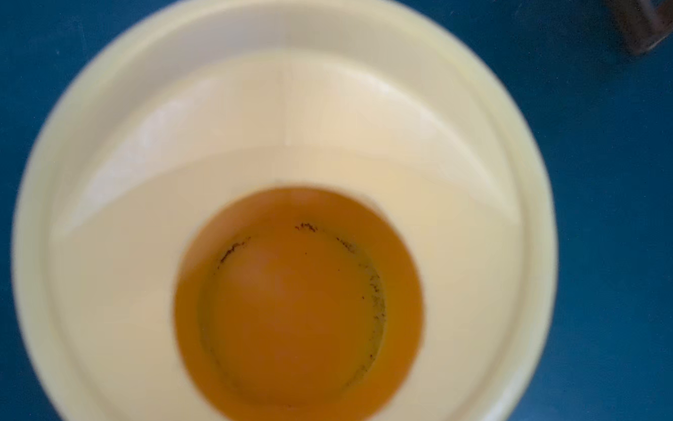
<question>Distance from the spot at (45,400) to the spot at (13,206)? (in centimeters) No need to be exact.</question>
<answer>13 cm.</answer>
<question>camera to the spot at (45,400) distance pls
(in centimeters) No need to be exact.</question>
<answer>19 cm.</answer>
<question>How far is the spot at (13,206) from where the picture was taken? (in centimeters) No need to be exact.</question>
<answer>23 cm.</answer>
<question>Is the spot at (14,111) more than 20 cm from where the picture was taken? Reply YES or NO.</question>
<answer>YES.</answer>
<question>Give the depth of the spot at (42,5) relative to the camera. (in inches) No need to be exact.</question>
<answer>11 in.</answer>
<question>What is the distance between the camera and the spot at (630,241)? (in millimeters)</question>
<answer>283 mm.</answer>
